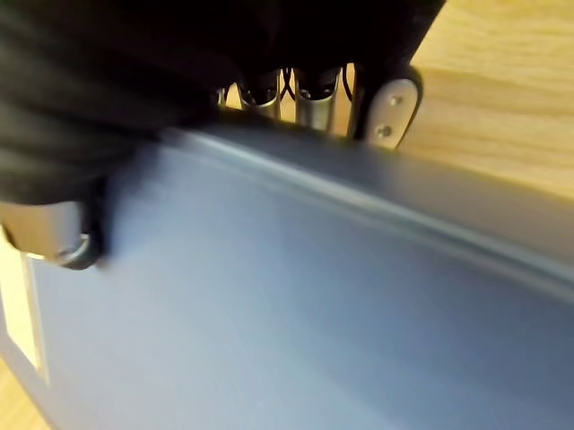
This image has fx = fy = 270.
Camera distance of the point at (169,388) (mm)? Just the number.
97

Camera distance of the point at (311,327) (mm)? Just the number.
64

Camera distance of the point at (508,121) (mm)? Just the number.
138

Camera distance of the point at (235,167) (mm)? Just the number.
62

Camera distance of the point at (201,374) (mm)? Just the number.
87

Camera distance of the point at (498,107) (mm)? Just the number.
139

